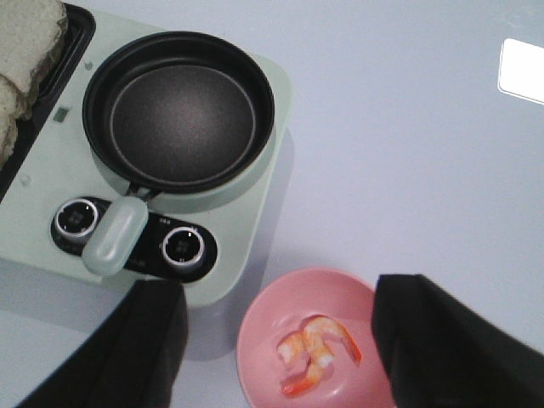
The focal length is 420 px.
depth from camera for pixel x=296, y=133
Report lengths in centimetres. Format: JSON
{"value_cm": 46.1}

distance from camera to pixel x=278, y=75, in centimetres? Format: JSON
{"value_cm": 41.4}

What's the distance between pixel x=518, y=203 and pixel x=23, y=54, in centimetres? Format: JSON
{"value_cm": 51.3}

